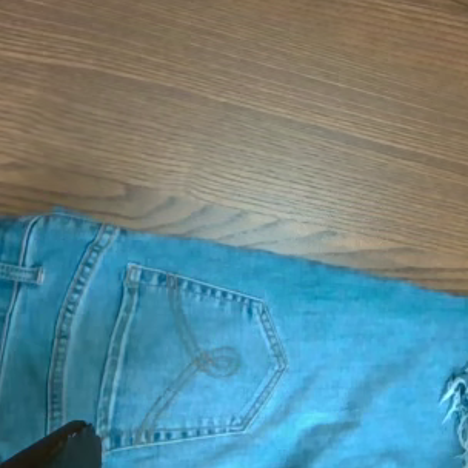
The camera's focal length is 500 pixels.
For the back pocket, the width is 140 millimetres.
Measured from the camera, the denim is 445 millimetres away.
